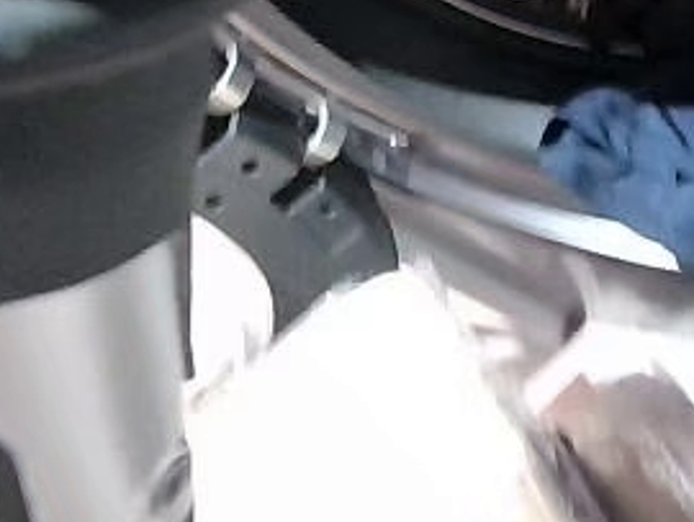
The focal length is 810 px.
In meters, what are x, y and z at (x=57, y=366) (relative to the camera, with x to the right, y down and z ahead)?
(-0.029, 0.010, 0.088)

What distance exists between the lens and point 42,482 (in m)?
0.103

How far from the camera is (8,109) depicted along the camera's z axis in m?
0.065

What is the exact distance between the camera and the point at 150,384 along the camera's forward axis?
100mm

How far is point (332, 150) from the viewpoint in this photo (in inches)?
18.27

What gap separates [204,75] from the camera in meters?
0.076

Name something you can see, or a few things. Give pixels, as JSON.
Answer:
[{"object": "white cloth", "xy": [623, 240]}]

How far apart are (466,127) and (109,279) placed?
1.312 ft

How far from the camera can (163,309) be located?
0.091m

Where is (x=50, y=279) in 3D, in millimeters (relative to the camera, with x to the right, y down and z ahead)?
(-27, 1, 78)

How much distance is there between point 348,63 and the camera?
45.3 centimetres

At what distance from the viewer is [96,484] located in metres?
0.107
